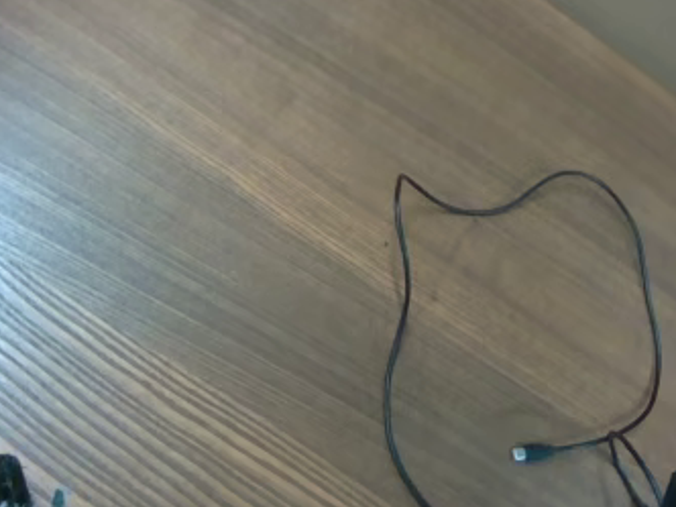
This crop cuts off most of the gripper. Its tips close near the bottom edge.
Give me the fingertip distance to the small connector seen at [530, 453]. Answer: 15.2 inches
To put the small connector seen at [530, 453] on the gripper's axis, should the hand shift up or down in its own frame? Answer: down
